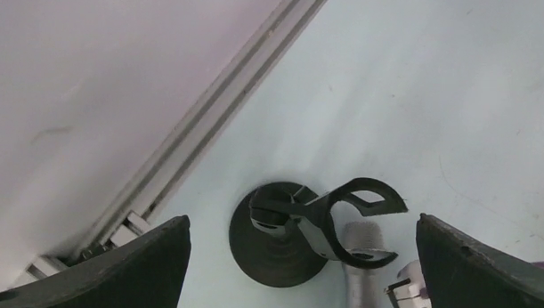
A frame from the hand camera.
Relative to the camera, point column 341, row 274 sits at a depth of 40.8 centimeters.
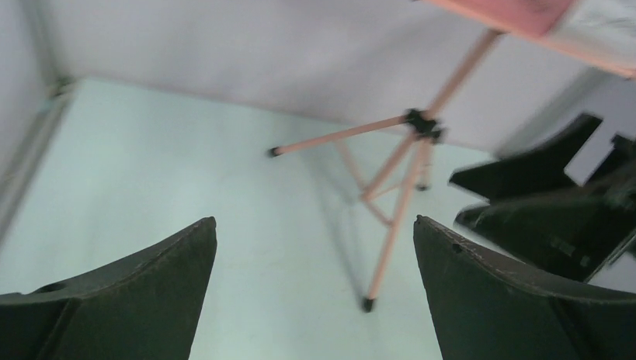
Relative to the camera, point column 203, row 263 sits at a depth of 13.2 centimeters.
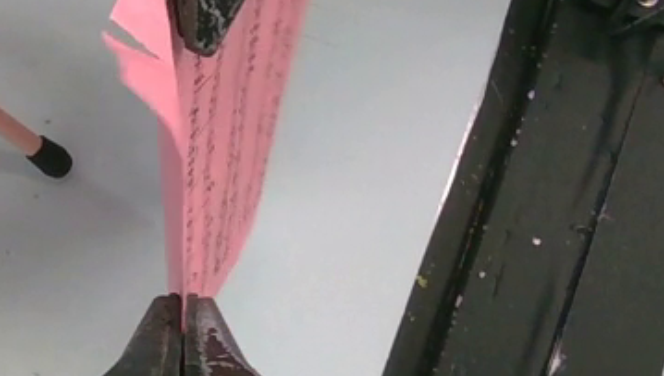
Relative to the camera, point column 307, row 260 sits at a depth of 48.7 centimeters.
